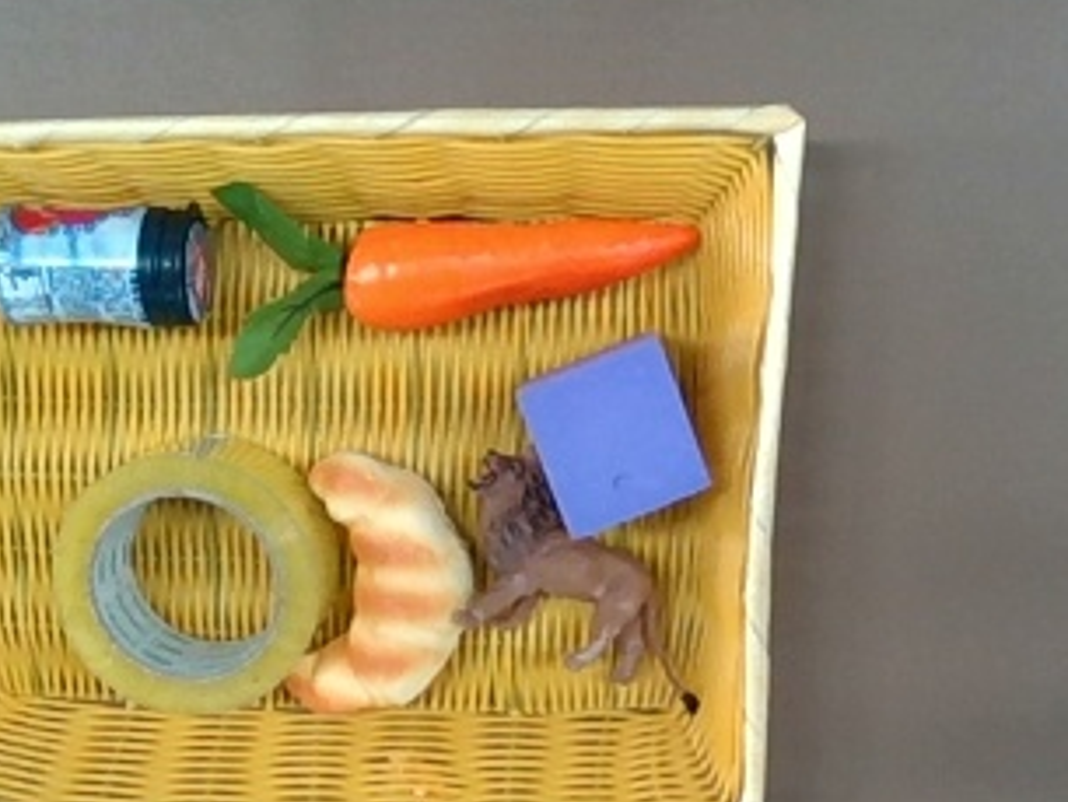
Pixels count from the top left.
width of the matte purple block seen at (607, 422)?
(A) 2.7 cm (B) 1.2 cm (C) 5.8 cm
(C) 5.8 cm
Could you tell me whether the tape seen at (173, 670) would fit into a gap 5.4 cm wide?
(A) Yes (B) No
(B) No
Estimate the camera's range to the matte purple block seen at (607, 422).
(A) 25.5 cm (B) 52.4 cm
(B) 52.4 cm
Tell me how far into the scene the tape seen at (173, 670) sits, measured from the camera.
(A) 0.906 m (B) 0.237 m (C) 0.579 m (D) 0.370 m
(C) 0.579 m
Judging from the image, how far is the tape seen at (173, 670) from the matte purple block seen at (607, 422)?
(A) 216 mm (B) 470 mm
(A) 216 mm
